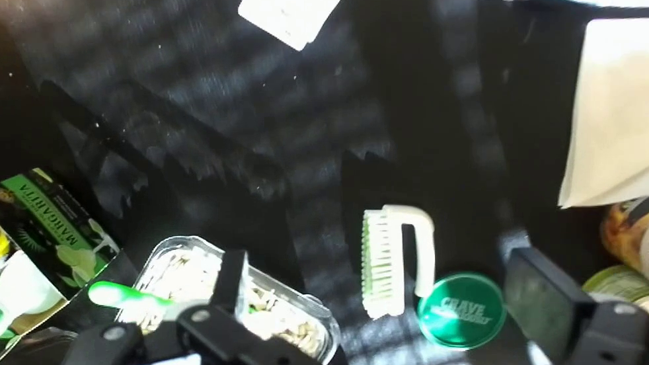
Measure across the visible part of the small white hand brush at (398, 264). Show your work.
Physical span ≈ 10.1 cm
Endpoints: (398, 205), (398, 315)
Span in pixels = 315 - 205 = 110 px
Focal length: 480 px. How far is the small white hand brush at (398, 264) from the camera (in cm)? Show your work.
Distance = focal length · physical span / span in pixels = 480 · 10.1 / 110 = 44.1 cm
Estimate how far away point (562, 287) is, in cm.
13.0
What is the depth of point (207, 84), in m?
0.43
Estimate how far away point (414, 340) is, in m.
0.50
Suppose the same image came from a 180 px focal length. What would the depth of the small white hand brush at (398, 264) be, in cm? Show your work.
Distance = focal length · physical span / span in pixels = 180 · 10.1 / 110 = 16.5 cm
